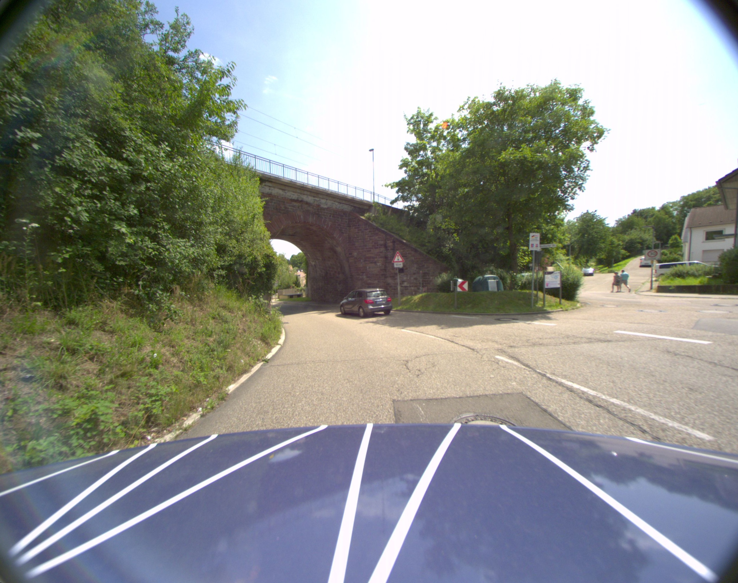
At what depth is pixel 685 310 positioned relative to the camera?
10399mm

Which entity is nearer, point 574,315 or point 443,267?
point 574,315

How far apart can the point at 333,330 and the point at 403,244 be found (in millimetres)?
12190

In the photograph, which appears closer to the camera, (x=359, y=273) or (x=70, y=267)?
(x=70, y=267)

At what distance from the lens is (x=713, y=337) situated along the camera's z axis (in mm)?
6086

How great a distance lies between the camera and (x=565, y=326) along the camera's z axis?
8.51 m

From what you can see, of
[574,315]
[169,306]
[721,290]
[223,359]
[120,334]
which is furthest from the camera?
[721,290]

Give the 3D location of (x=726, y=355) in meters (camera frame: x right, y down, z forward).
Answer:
(6.60, 1.13, 4.80)

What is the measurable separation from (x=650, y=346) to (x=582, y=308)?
329 inches

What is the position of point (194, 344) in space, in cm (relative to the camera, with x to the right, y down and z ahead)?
(-328, 93, 482)

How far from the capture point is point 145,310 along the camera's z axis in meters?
4.83

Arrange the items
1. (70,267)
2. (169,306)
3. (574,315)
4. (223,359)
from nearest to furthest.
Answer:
(70,267), (223,359), (169,306), (574,315)

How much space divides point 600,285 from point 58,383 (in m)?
35.6

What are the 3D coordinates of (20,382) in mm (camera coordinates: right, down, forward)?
(-3426, 858, 2533)

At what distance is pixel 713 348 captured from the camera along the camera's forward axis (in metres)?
5.37

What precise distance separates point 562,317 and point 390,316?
770 cm

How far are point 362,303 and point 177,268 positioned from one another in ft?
32.4

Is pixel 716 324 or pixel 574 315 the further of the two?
pixel 574 315

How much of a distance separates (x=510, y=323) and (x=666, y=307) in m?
7.90

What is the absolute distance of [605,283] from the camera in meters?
28.8

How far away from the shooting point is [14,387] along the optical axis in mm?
2422

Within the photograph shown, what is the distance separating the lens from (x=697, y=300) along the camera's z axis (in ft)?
42.9

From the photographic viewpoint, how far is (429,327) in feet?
33.7
